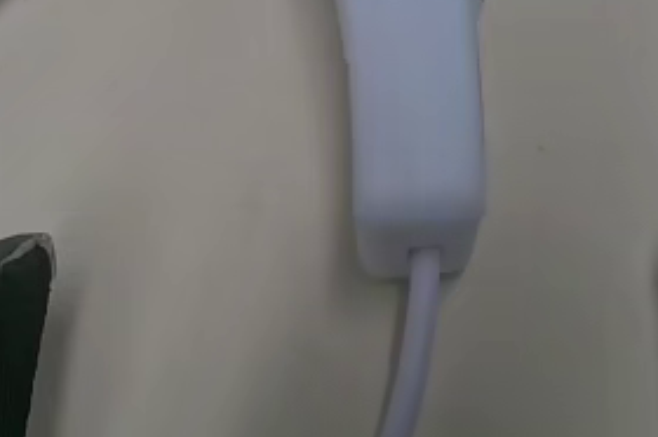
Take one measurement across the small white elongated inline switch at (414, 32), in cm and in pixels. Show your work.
True size ≈ 1.5 cm
Opposite edges: (344, 41), (475, 25)
Apparent size = sqrt((475 - 344)^2 + (41 - 25)^2) = 132 px
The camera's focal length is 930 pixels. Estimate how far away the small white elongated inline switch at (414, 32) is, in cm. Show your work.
Distance = focal length * true size / apparent size = 930 * 1.5 / 132 = 10.6 cm
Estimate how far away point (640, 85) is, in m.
0.126
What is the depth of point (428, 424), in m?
0.105
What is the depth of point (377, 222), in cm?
9.9
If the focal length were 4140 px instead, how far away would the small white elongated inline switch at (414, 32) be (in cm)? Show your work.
Distance = focal length * true size / apparent size = 4140 * 1.5 / 132 = 47.0 cm
